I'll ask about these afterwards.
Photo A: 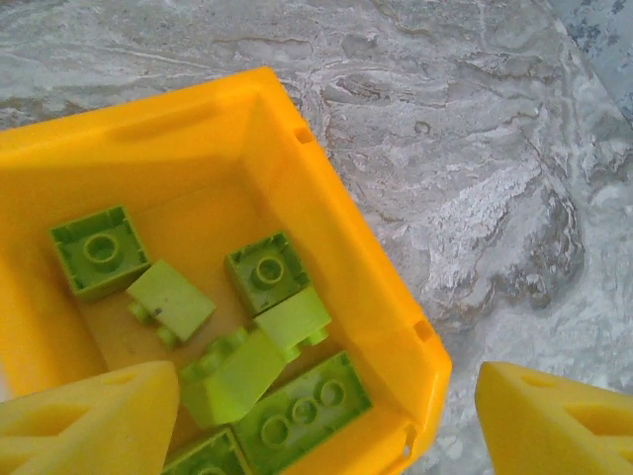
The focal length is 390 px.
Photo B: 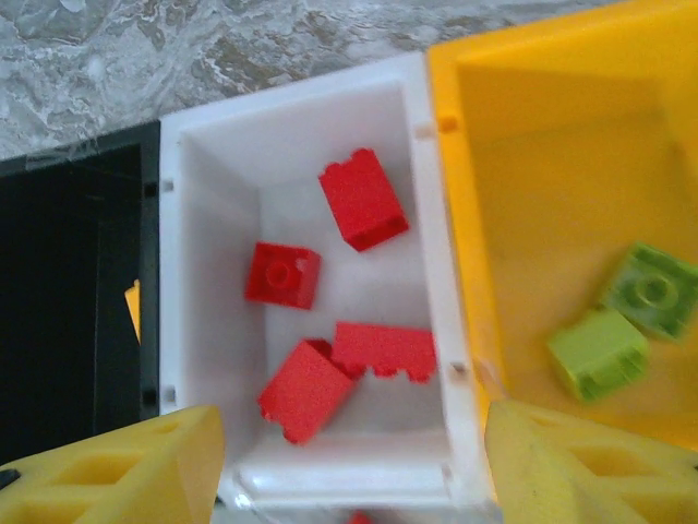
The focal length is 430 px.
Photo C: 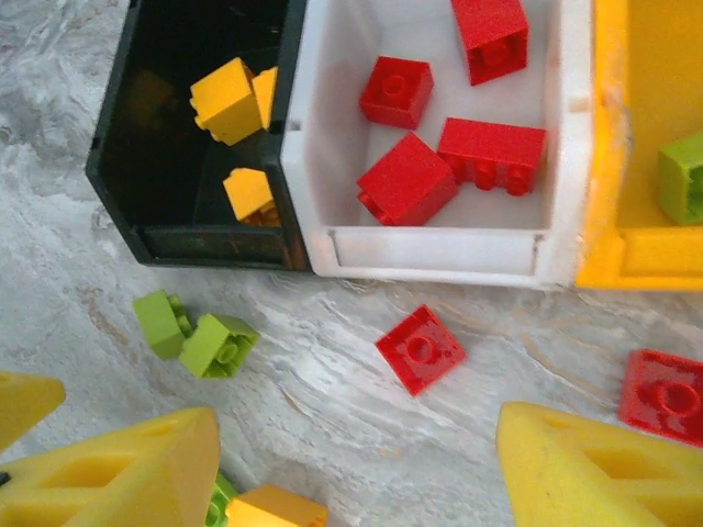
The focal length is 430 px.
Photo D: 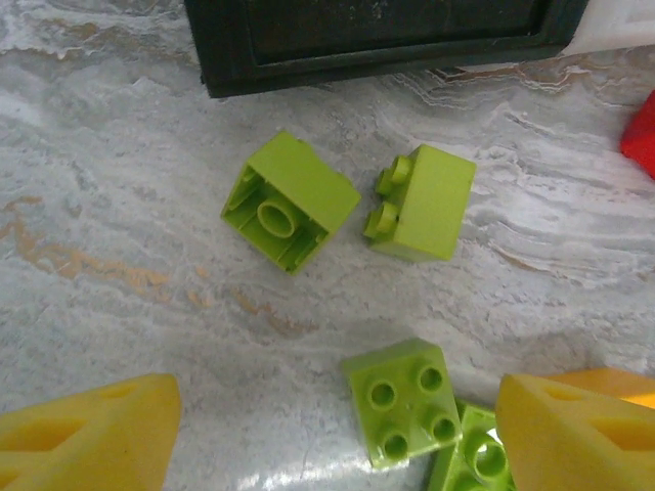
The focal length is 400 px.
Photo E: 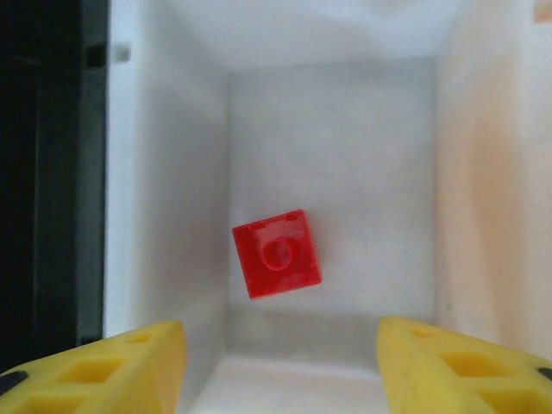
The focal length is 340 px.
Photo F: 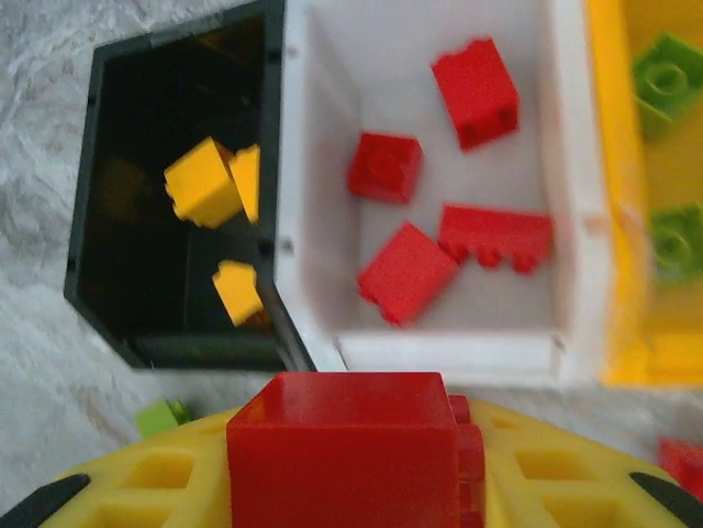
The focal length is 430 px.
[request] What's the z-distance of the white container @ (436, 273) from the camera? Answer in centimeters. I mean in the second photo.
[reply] 14.9 cm
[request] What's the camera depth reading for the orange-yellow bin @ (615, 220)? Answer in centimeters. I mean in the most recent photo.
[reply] 13.5 cm
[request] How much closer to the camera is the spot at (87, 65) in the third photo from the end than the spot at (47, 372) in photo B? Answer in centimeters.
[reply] 10.3 cm
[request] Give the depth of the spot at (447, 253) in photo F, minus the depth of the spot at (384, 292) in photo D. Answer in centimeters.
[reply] 5.2 cm
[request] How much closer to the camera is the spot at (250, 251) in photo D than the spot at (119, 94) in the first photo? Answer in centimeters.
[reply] 7.6 cm
